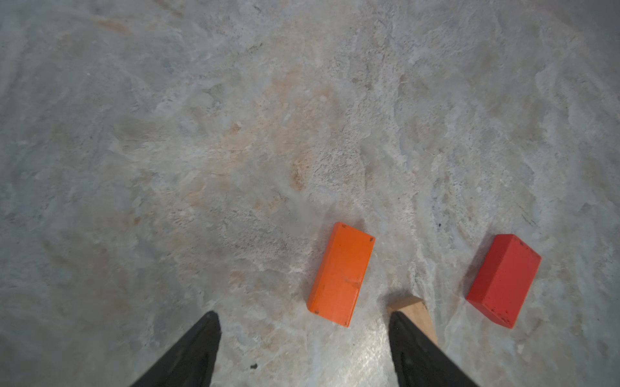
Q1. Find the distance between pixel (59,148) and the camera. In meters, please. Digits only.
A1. 0.151

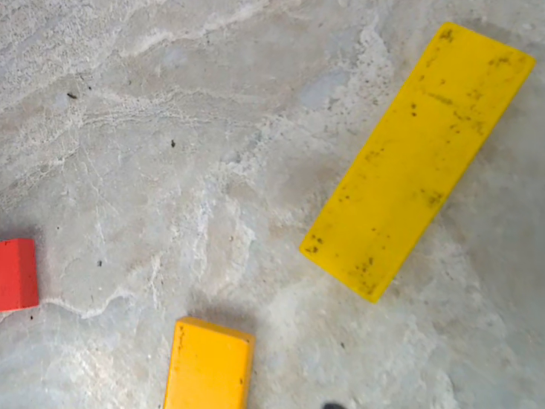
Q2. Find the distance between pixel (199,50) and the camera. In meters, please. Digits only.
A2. 0.218

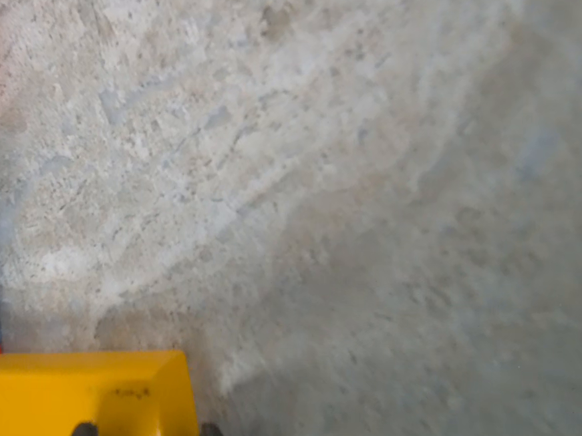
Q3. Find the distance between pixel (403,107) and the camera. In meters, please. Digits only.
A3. 0.088

